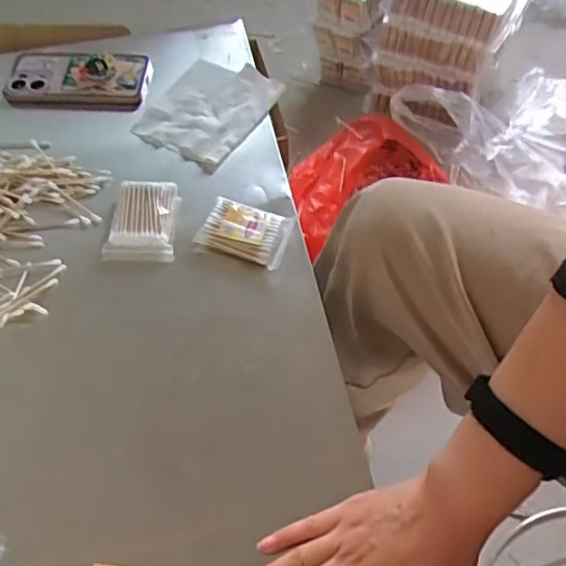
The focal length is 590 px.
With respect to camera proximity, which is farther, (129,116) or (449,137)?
(449,137)

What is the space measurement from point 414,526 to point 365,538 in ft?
0.12

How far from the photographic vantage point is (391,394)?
26.90 inches

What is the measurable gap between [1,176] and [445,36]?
0.81 m

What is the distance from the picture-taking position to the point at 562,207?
973 millimetres

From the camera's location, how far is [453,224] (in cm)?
48.0

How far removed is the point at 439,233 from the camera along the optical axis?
48.0cm

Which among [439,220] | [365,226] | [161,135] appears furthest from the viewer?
[161,135]

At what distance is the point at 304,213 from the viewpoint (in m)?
1.03

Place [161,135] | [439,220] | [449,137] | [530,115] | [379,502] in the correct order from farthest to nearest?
[449,137] → [530,115] → [161,135] → [439,220] → [379,502]

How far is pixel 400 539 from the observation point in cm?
39.7

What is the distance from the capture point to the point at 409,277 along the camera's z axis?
50.1 cm

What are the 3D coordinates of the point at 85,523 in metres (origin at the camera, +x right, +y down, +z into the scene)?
(-0.148, 0.181, 0.446)

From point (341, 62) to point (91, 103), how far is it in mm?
743

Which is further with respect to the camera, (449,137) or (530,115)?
(449,137)

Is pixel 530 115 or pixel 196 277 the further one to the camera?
pixel 530 115

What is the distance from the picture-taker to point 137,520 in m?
0.45

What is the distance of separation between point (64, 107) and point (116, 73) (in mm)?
71

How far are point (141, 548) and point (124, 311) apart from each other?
0.20m

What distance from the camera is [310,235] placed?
1.04 m

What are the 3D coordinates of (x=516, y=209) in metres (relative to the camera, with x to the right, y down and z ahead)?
(0.191, -0.061, 0.487)

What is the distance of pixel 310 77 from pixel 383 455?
2.796 ft

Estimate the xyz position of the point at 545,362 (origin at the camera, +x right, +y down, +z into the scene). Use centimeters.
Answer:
(14.4, 4.4, 32.6)
